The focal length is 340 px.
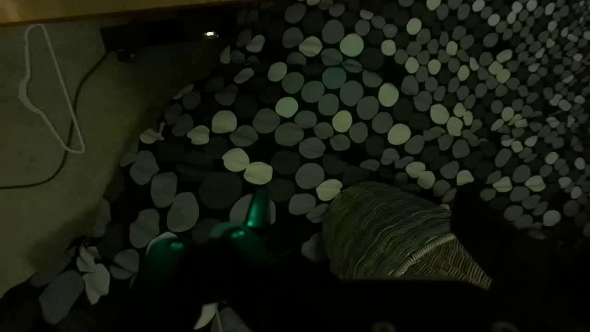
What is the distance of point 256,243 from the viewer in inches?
4.44
